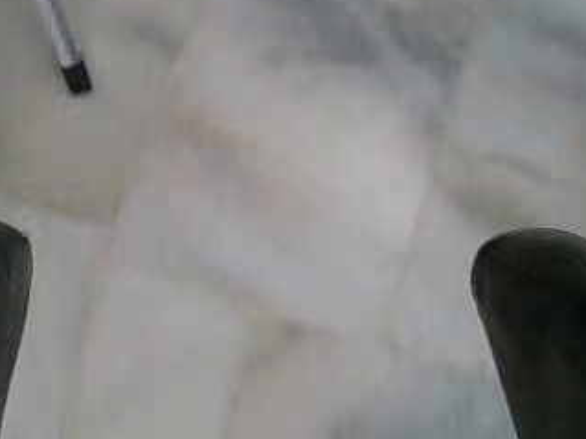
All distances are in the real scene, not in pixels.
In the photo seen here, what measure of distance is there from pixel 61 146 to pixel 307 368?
305mm

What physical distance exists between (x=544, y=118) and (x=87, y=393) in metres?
0.49

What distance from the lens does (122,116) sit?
27.39 inches

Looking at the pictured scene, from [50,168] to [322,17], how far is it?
0.30 metres

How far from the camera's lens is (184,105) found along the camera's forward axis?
0.70 m

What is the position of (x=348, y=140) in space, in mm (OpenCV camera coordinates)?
(50, -74, 708)

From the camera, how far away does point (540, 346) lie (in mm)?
87

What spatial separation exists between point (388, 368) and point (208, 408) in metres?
0.16

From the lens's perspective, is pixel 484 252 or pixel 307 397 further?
pixel 307 397

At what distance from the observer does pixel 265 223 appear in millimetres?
683

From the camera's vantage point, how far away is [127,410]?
635mm

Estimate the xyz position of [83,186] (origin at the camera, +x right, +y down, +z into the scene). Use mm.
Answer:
(-194, -30, 678)

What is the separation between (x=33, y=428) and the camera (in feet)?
2.05

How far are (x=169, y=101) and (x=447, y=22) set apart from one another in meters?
0.28

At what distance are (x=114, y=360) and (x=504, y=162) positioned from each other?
1.307 feet

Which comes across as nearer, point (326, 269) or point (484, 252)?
point (484, 252)

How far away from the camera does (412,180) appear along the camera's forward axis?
0.70m

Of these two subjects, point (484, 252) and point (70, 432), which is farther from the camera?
point (70, 432)

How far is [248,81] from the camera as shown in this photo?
713mm

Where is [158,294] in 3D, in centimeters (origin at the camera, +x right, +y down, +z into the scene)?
(-12.0, 6.8, 66.0)

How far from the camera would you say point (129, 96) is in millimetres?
701
